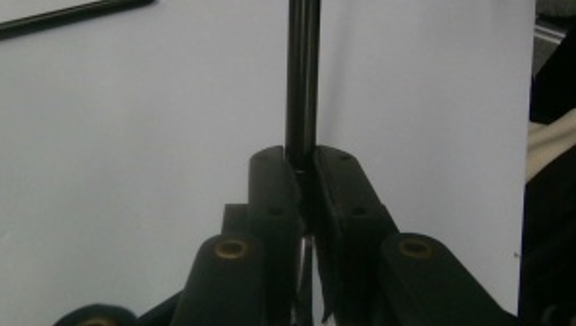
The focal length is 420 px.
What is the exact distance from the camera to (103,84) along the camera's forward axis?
20.3 cm

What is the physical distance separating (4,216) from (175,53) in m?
0.112

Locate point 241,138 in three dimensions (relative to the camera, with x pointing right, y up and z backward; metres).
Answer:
(-0.023, 0.012, -0.205)

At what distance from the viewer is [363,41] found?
0.802 feet

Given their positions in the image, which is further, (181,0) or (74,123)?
(181,0)

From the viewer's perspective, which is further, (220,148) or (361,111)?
(361,111)

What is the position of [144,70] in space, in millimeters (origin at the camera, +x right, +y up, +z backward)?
(-74, 47, -211)

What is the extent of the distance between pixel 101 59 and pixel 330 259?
180 mm

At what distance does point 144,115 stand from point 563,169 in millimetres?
268

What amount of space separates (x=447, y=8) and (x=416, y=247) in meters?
0.236

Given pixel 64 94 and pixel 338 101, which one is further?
pixel 338 101

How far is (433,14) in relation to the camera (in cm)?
26.4

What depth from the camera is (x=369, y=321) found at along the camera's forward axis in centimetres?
8.1

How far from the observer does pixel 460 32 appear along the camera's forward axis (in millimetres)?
262

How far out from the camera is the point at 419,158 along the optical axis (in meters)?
0.219

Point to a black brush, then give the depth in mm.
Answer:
(305, 39), 82 mm

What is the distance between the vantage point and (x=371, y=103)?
0.228m

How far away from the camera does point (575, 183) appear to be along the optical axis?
28.0 cm
